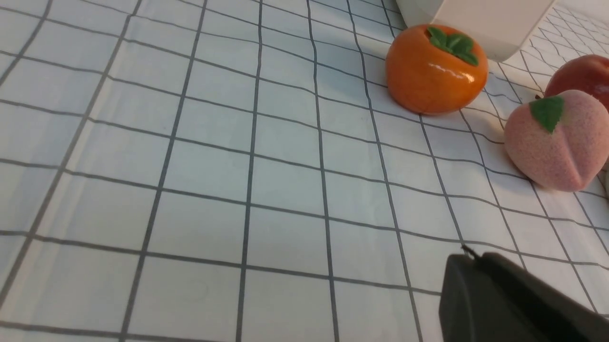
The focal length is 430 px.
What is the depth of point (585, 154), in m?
0.328
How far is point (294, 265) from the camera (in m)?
0.226
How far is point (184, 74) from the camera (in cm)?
29.5
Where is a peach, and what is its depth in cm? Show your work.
Position in the image: (557, 126)
Edge pixels: (556, 95), (556, 189)
Span in the image = 189 - 95 = 94 px
True span ≈ 7.4 cm
Depth = focal length × true span / span in the image = 430 × 7.4 / 94 = 33.9 cm
